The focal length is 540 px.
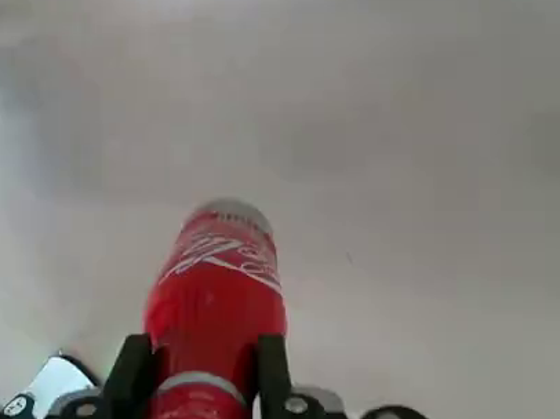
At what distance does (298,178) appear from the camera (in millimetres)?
542

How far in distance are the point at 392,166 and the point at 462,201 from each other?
0.218 ft

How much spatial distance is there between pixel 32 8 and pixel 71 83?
0.100 meters

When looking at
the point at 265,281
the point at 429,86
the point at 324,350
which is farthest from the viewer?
the point at 324,350

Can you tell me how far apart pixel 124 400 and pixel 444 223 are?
16.40 inches

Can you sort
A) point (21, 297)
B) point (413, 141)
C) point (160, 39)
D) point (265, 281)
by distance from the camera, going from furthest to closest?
1. point (21, 297)
2. point (160, 39)
3. point (413, 141)
4. point (265, 281)

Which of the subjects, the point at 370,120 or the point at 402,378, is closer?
the point at 370,120

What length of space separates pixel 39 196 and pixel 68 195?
0.070 m

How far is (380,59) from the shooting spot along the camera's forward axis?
44.8cm

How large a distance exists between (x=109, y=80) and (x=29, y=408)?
67.8cm

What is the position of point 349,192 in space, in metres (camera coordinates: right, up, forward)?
(0.066, 0.017, 0.522)

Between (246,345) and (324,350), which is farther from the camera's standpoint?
(324,350)

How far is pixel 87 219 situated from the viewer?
0.749 metres

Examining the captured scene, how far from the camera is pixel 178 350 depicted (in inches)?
5.73

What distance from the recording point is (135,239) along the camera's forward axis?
2.338 feet

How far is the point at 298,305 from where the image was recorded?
62.3cm

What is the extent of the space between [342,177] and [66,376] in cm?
72.3

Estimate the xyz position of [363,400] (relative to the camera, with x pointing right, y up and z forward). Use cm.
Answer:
(9.5, -22.0, 64.3)

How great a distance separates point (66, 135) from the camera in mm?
687

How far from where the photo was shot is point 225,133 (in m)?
0.560

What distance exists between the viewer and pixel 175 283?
0.574 feet

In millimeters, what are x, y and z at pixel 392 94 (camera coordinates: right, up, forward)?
(95, 98, 457)

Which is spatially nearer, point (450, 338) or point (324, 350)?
point (450, 338)
